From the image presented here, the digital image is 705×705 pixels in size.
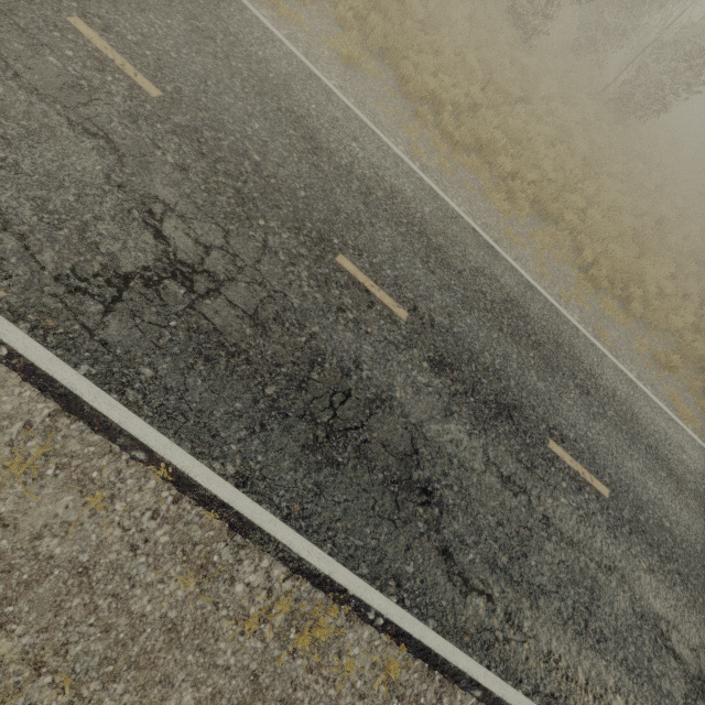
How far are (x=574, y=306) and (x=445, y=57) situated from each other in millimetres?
8364

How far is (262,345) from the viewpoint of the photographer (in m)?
4.61

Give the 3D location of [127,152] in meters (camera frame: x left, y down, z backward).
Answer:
(2.99, -2.65, -4.67)

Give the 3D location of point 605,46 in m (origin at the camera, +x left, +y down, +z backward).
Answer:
(-11.55, -13.97, -16.11)

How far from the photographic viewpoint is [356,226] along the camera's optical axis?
611 centimetres

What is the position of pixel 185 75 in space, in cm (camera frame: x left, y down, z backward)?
(264, -438, -557)

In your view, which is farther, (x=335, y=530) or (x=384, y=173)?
(x=384, y=173)

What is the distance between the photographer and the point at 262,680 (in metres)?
3.61

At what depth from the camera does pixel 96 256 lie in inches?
161

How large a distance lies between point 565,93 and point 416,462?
1740 centimetres

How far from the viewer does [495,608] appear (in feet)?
15.8

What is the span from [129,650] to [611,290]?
499 inches

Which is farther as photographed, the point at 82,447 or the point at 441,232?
the point at 441,232

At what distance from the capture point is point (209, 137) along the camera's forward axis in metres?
5.35

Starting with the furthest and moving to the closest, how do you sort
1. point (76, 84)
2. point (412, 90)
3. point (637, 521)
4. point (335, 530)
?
1. point (412, 90)
2. point (637, 521)
3. point (76, 84)
4. point (335, 530)

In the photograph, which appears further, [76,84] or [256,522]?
[76,84]

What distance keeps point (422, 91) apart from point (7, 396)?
33.5 ft

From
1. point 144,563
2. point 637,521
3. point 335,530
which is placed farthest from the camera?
point 637,521

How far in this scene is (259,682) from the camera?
359 centimetres

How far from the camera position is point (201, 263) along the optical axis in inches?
181

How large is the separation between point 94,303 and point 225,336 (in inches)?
55.9

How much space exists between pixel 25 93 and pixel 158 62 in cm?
195

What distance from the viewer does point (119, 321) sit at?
3986 mm
